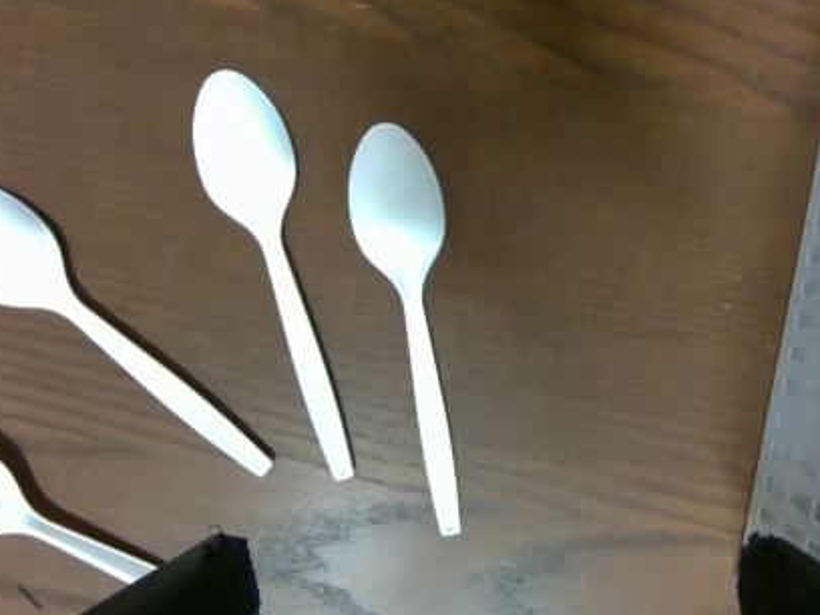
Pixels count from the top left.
Getting the TCP in line with the white spoon at (246,157) takes 96 mm left and 24 mm up.
The white spoon at (246,157) lies ahead of the gripper tips, along the gripper axis, by 194 mm.
